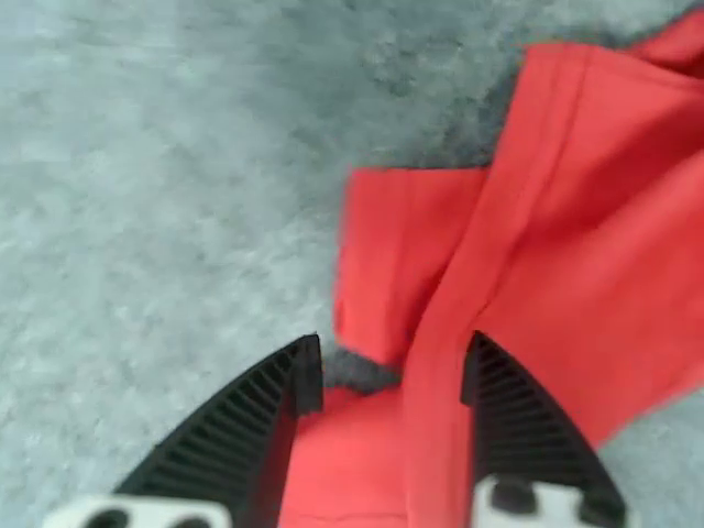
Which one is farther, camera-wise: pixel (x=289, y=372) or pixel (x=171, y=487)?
pixel (x=289, y=372)
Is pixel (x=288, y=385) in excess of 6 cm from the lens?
Yes
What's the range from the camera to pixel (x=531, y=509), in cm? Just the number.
7.3
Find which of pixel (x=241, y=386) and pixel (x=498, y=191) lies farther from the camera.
pixel (x=498, y=191)
